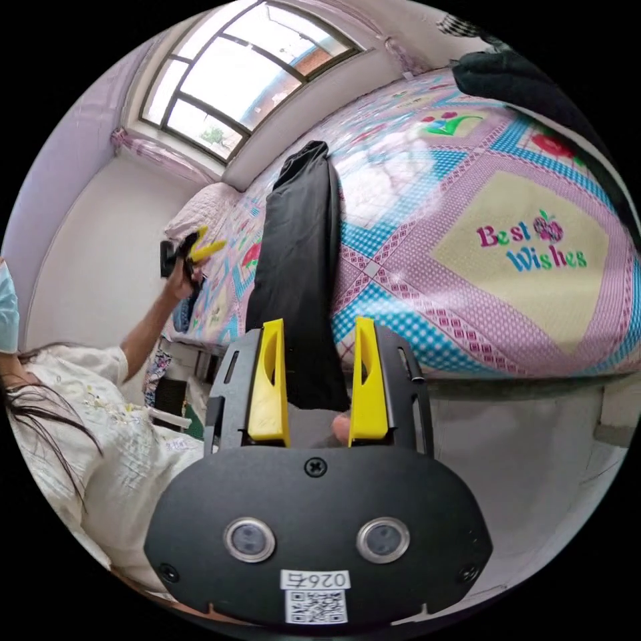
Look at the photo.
(1) I need to know if point (x=433, y=269) is closer than 3.3 inches to the camera.
[1] Yes [2] No
Solution: [2] No
(2) Which is the more distant of point (x=223, y=304) and point (x=364, y=260)?
[1] point (x=223, y=304) [2] point (x=364, y=260)
Solution: [1] point (x=223, y=304)
(3) Depth of point (x=205, y=191) from the viewer?
[1] 40.1 inches [2] 102.0 inches [3] 63.9 inches
Solution: [3] 63.9 inches
